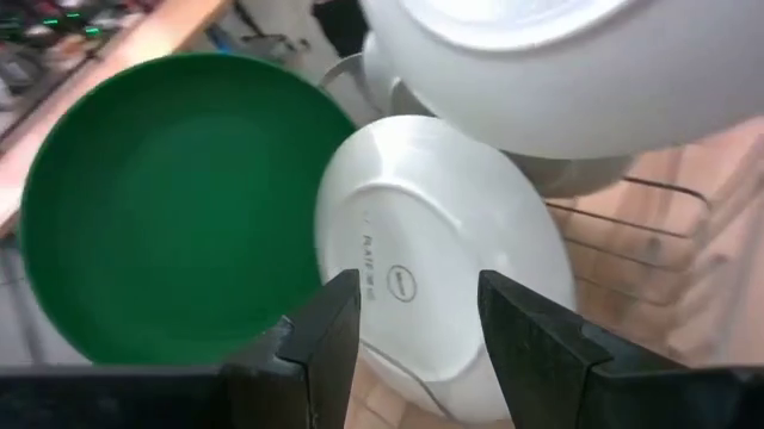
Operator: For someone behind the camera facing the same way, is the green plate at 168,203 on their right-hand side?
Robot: no
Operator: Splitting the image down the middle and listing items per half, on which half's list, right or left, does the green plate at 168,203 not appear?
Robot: right
